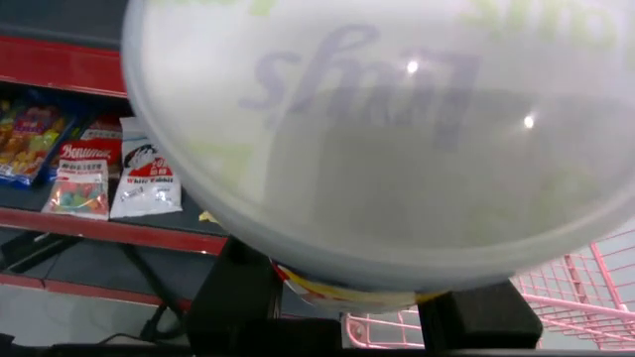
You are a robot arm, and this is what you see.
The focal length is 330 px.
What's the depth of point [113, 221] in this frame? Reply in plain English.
That's 64.5 centimetres.
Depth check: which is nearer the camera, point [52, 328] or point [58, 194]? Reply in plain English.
It's point [58, 194].
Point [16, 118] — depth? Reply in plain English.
71.0 centimetres.
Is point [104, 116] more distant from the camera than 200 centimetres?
No.
